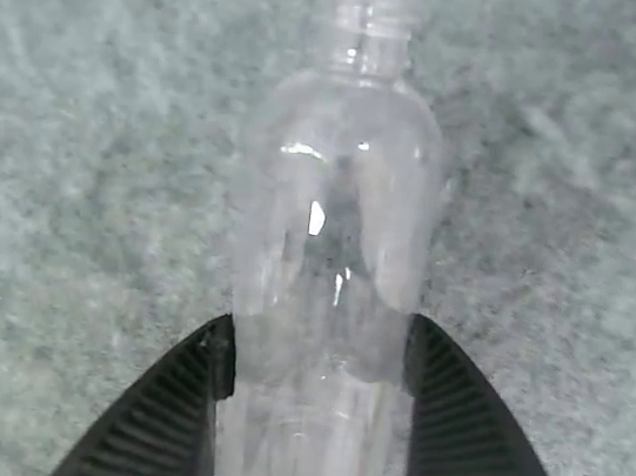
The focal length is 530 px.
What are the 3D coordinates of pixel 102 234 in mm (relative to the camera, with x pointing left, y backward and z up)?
(55, -136, 1)

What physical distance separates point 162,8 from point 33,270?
0.074 metres

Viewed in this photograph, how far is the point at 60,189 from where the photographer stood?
13.2 centimetres

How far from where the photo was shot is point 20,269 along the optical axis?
0.139 meters

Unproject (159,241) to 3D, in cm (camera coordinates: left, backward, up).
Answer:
(4.1, -13.7, -0.1)

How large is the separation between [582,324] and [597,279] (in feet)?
0.046

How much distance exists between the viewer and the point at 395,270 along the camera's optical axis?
12.9 cm

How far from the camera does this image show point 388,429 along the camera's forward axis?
14.4 cm

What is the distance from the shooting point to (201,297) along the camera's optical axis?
0.466 ft

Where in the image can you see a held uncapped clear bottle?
(330, 235)

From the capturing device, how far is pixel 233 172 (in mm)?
131

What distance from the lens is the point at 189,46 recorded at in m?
0.122

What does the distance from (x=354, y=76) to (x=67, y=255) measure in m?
0.085

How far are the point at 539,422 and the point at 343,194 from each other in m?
0.096

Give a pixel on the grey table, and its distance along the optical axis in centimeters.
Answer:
[54,141], 12.9 centimeters

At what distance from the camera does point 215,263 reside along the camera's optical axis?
0.139 meters
